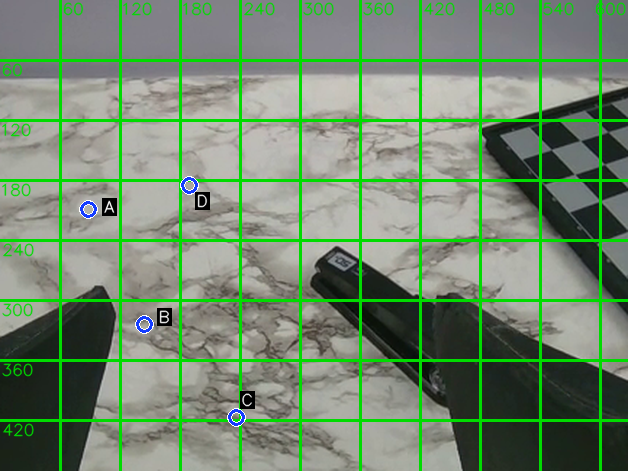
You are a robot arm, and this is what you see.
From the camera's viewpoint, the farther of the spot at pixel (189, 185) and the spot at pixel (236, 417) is the spot at pixel (189, 185).
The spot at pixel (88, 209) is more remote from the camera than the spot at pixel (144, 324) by 6.8 cm.
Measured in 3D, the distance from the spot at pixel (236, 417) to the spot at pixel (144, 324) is 10.8 cm.
